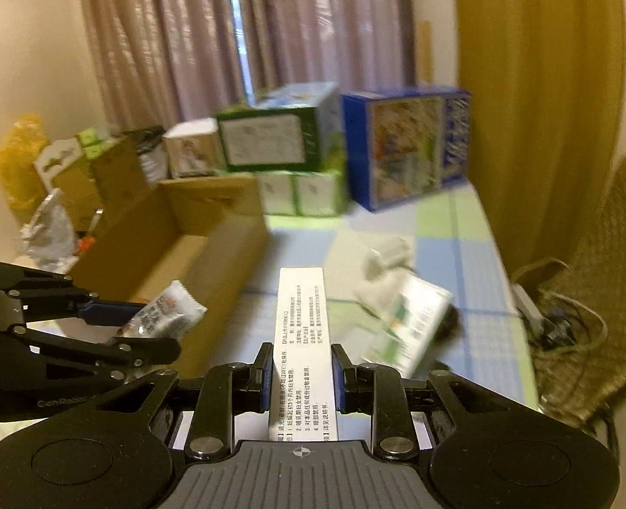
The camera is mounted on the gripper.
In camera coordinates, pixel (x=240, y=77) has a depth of 142.8 cm.
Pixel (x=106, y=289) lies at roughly 44.7 cm from the camera.
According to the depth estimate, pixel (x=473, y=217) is 60.1 cm from the camera.
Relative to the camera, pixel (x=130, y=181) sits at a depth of 136.9 cm.
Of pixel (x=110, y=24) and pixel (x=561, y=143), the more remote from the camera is pixel (x=110, y=24).
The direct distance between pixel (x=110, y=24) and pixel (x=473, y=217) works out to 211.5 cm.
